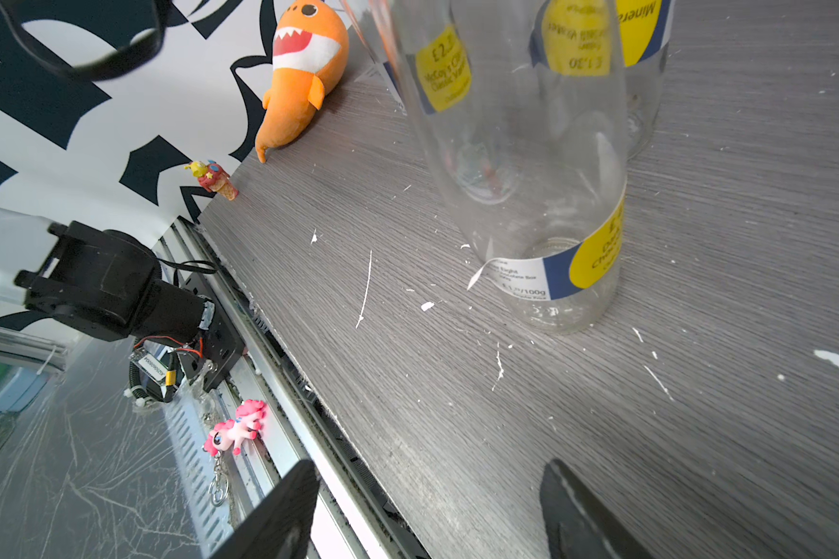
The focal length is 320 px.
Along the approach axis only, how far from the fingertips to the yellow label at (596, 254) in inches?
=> About 2.4 inches, forward only.
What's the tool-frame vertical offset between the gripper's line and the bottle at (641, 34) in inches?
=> 4.8 inches up relative to the gripper axis.
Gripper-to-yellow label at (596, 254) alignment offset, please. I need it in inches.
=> Slide 2.6 inches right and 1.6 inches up.
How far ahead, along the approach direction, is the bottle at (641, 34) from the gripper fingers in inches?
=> Something like 5.0 inches.
